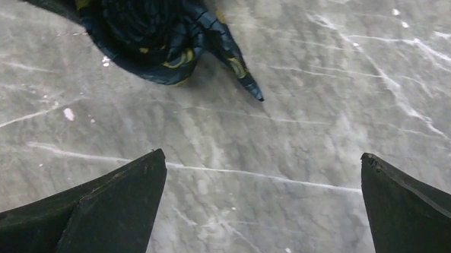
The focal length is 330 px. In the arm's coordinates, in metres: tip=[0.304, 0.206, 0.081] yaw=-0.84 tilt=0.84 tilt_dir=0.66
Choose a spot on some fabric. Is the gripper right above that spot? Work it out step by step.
Fabric: pixel (152, 28)
Going straight down, the gripper lands at: (257, 143)
Gap right in the picture ≈ -0.052 m
Gap up in the picture ≈ 0.063 m
Picture right, in the arm's axes = (cos(yaw), sin(yaw)) = (cos(-0.84), sin(-0.84)) = (0.667, -0.745)
Picture up, in the arm's axes = (-sin(yaw), cos(yaw)) = (0.745, 0.667)
Move = gap right × picture right + gap up × picture up = -0.052 × (0.667, -0.745) + 0.063 × (0.745, 0.667) = (0.012, 0.081) m
New position = tip + move = (0.304, 0.206) + (0.012, 0.081) = (0.316, 0.287) m
Length of the move = √(0.012² + 0.081²) = 0.082 m
Lined up (within 0.02 m)? 0.082 ≥ 0.02, so no
